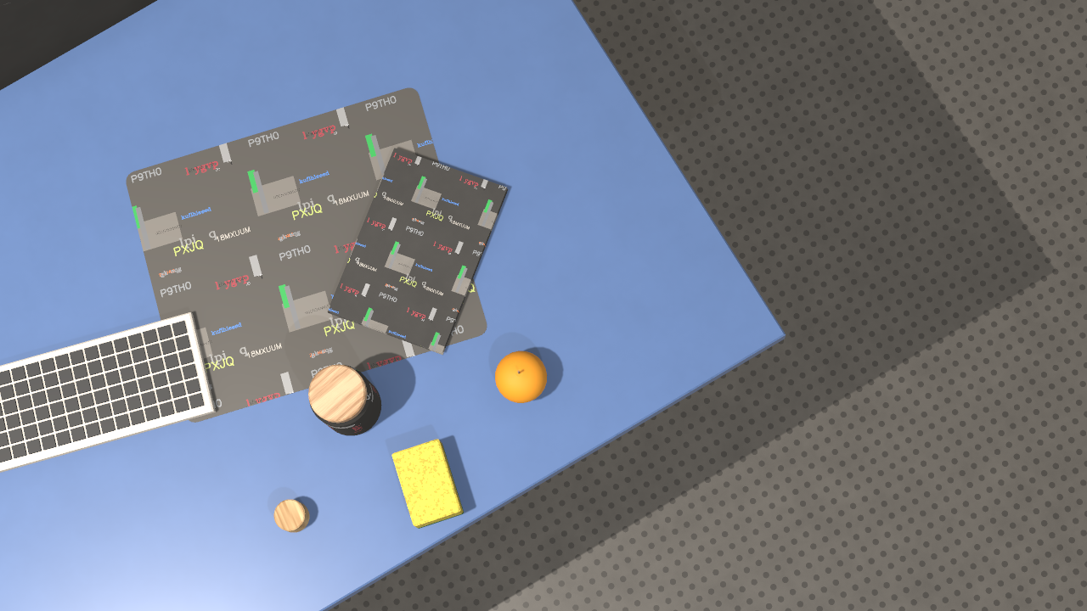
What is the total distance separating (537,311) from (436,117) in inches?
11.29

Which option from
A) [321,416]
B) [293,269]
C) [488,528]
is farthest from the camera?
[488,528]

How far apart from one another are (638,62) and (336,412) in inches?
48.76

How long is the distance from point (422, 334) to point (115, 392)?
387 mm

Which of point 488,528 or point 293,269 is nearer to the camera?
point 293,269

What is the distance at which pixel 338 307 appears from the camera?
2227 millimetres

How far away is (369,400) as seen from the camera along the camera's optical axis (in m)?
2.119

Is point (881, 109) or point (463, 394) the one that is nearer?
point (463, 394)

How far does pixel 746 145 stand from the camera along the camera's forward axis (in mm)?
3084

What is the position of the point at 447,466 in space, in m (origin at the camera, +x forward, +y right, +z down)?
(2.161, -0.116, 0.195)

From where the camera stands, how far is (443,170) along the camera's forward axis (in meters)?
2.256

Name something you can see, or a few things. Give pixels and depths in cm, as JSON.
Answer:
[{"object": "book", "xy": [418, 250], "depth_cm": 223.6}, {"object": "cylinder", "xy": [291, 516], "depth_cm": 215.6}]

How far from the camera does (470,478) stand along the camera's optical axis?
2182 millimetres

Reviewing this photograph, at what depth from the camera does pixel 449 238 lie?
2.236 meters

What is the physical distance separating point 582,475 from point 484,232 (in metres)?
0.850

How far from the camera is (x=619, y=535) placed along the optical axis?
296.0 centimetres

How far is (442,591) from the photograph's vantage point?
9.712ft

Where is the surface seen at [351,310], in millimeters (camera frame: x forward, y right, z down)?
(2226, -240, 6)
